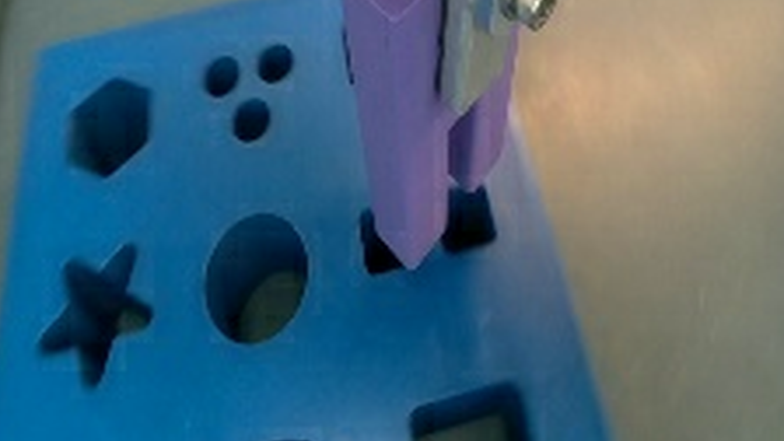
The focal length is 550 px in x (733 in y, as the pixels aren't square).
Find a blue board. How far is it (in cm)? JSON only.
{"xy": [180, 169], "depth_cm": 24.8}
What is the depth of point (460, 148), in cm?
20.0
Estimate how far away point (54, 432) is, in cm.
20.5
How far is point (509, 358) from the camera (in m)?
0.21
